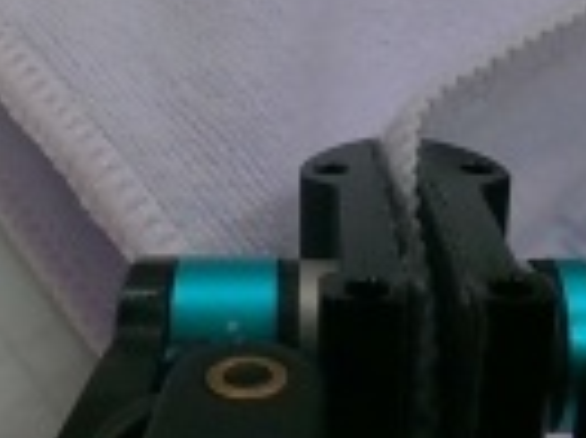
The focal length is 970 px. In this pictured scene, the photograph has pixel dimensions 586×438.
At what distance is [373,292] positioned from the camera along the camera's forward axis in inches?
3.18

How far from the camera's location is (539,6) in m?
0.168

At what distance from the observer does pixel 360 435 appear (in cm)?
8.1

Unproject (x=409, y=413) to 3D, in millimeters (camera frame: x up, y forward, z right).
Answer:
(-16, 83, 10)

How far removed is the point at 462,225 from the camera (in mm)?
88

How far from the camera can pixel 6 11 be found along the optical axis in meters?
0.128

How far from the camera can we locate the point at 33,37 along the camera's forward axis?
0.126 meters

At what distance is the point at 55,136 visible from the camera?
11.1cm

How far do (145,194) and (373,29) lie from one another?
0.061 meters

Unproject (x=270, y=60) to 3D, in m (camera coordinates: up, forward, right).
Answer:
(0.023, 0.139, -0.003)

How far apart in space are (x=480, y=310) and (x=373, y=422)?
0.013 metres

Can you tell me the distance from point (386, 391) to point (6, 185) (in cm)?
6.1

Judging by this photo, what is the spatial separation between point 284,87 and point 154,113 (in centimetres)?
2.1

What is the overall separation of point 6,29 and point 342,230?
0.194 feet

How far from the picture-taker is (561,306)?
81mm

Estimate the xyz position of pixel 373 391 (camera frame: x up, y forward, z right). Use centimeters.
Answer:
(-1.4, 8.0, 0.7)

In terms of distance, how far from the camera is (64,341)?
0.118 m
